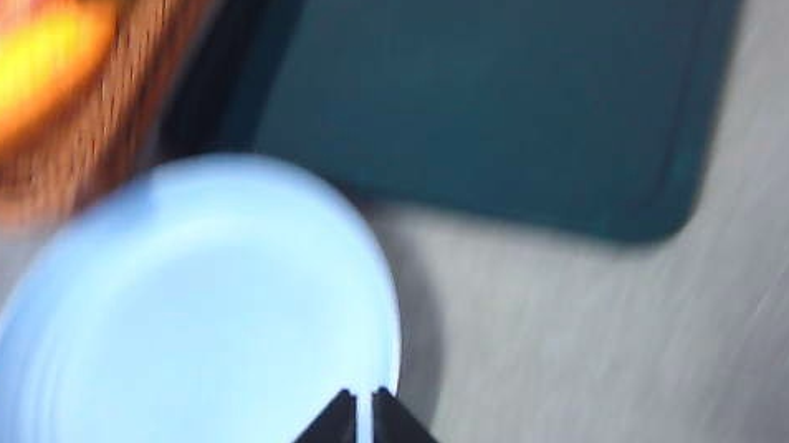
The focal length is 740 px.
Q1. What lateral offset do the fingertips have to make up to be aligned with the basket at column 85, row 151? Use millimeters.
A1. 124 millimeters to the left.

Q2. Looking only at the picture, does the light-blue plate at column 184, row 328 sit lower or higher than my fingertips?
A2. Higher.

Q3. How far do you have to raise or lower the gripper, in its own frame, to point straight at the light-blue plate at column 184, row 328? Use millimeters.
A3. 97 millimeters down.

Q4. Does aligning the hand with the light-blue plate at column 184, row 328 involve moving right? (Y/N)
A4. N.

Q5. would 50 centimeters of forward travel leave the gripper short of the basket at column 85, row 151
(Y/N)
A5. N.

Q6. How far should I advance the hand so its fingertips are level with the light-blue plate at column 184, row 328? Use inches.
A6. Around 8.1 inches.

